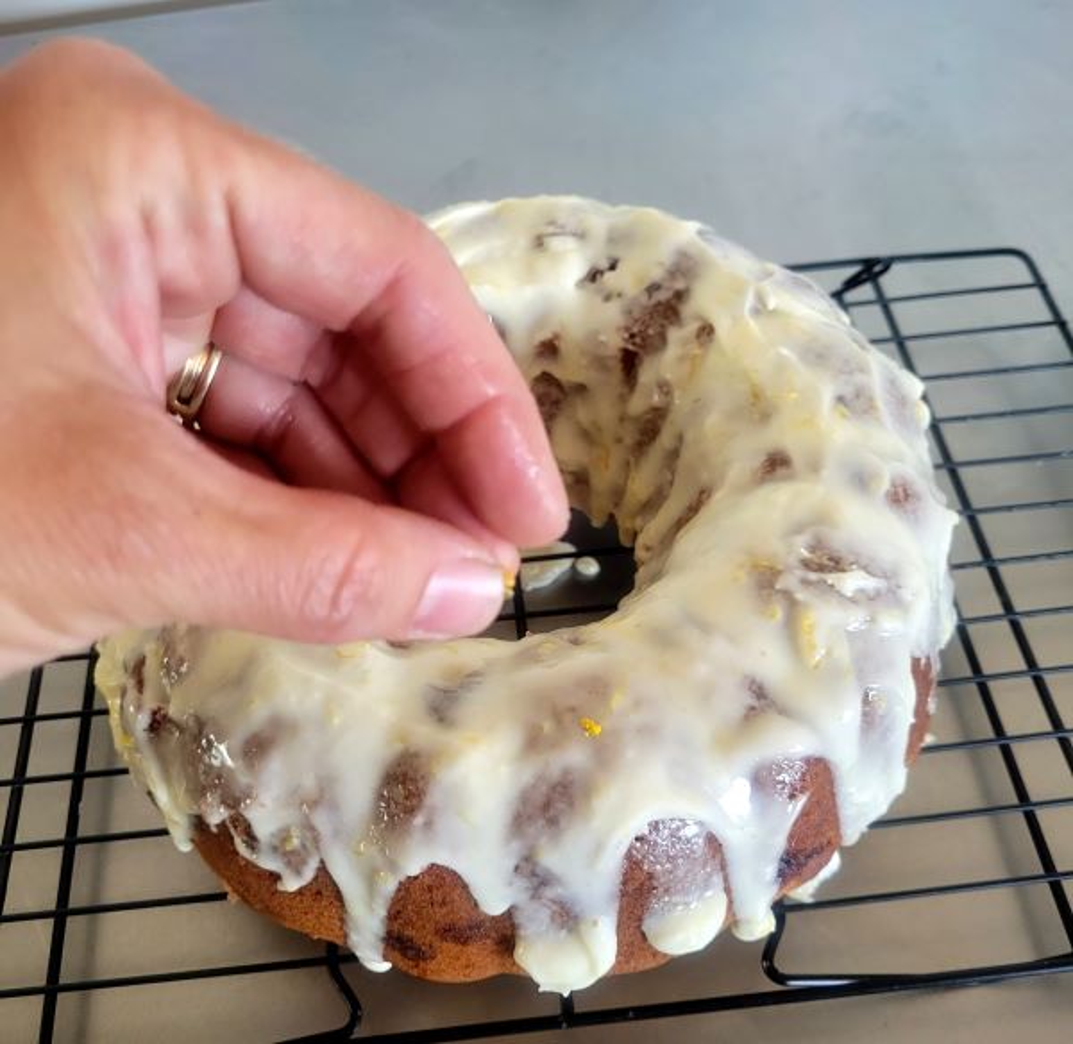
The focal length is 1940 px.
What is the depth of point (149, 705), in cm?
55.3
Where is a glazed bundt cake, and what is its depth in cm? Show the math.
Position in the image: (628, 699)
Edges: (299, 928), (878, 356)
Size in pixels = √((878 - 299)² + (928 - 356)²) = 814 px
Actual size ≈ 22.5 cm
Distance from the camera = focal length · actual size / size in pixels = 1940 · 22.5 / 814 = 53.6 cm
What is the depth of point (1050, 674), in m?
0.639
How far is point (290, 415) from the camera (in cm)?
59.5
